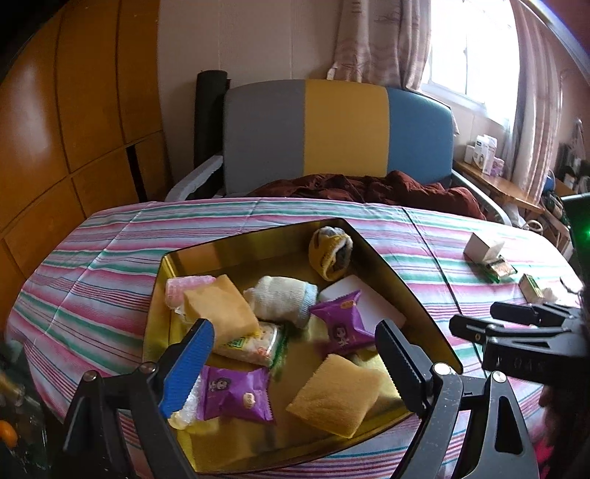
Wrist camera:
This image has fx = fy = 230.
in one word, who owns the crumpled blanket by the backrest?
unknown

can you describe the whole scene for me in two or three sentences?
a gold tray holding a jumble of packets, rolled-up soft items and tan blocks sits on a striped surface, with black gripper parts reaching in from the bottom and right. behind it there's a padded backrest in grey, yellow and blue with a dark red blanket in front of it. a bright window with curtains is at the upper right, and there are wooden panels on the left.

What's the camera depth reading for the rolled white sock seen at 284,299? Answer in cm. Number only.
23.9

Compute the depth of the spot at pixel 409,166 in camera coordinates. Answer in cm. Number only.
89.5

